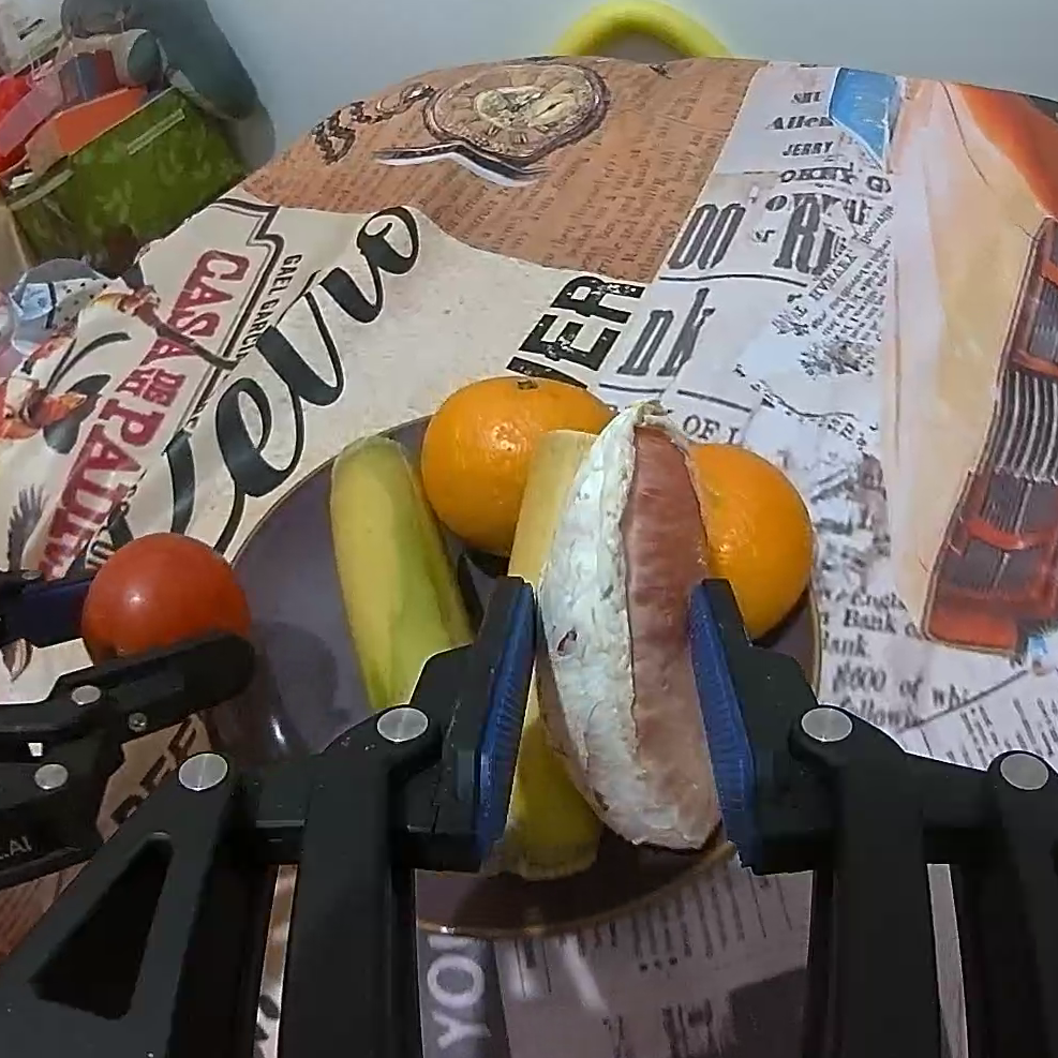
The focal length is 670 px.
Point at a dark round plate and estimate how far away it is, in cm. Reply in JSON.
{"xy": [300, 700], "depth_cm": 18.1}
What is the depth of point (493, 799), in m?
0.07
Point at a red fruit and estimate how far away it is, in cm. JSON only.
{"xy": [163, 589], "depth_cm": 13.3}
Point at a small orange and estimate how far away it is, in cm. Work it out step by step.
Position in the image: (485, 433)
Edges: (442, 522), (549, 380)
Size in pixels = √((549 − 442)² + (522 − 380)²) = 178 px
Physical size ≈ 5.5 cm
Depth = focal length × physical size ÷ size in pixels = 670 × 5.5 ÷ 178 = 20.7 cm
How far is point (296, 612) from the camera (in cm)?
20.4
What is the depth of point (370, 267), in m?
0.33
